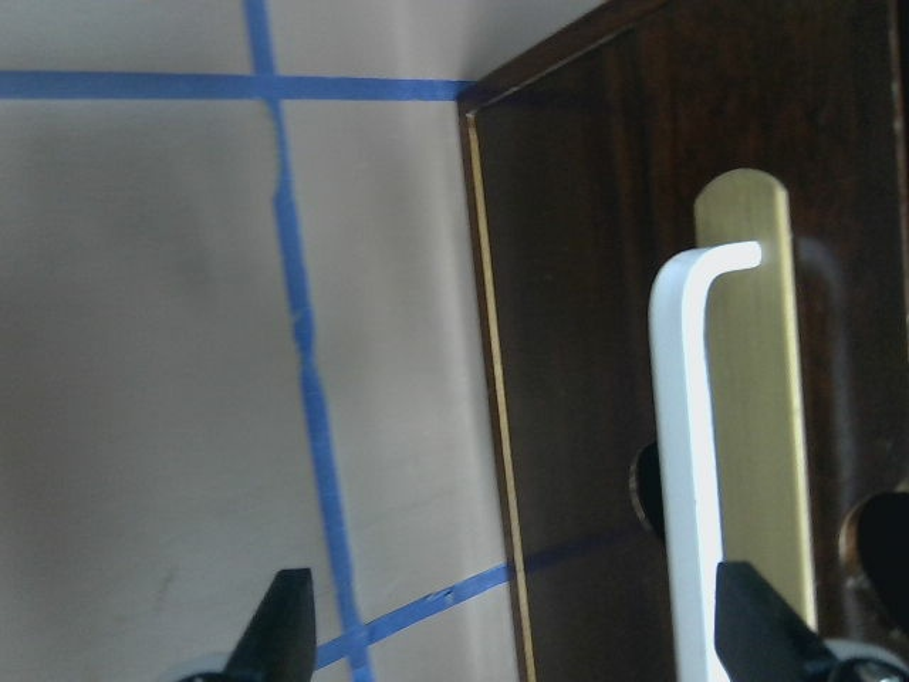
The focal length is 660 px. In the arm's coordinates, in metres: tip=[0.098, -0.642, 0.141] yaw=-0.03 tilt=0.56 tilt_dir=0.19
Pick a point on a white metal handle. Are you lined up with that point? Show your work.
White metal handle: pixel (683, 283)
Where the gripper would land: (315, 482)
Error right in the picture ≈ 0.050 m
Error up in the picture ≈ 0.073 m
Picture right, in the arm's axes = (cos(yaw), sin(yaw)) = (cos(-0.03), sin(-0.03)) = (1.000, -0.030)
Picture up, in the arm's axes = (-sin(yaw), cos(yaw)) = (0.030, 1.000)
Move = error right × picture right + error up × picture up = 0.050 × (1.000, -0.030) + 0.073 × (0.030, 1.000) = (0.052, 0.071) m
Target = tip + move = (0.098, -0.642) + (0.052, 0.071) = (0.150, -0.571) m
Length of the move = √(0.052² + 0.071²) = 0.088 m
Lined up (within 0.02 m)? 0.088 ≥ 0.02, so no
